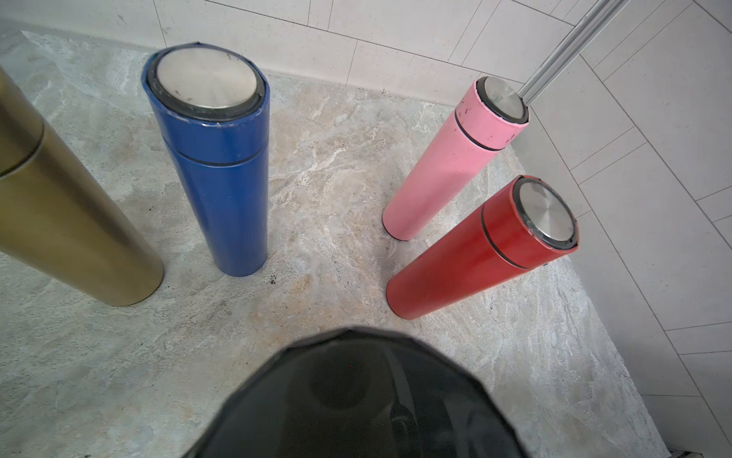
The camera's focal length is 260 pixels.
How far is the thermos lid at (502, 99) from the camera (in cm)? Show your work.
Actual size ≈ 5.7 cm
Edges: (479, 79), (527, 121)
Apparent size = √((527 − 479)² + (121 − 79)²) = 64 px
Depth = focal length × actual size ÷ apparent size = 260 × 5.7 ÷ 64 = 23.2 cm
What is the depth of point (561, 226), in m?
0.185
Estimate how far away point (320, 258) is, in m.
0.356
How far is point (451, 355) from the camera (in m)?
0.356
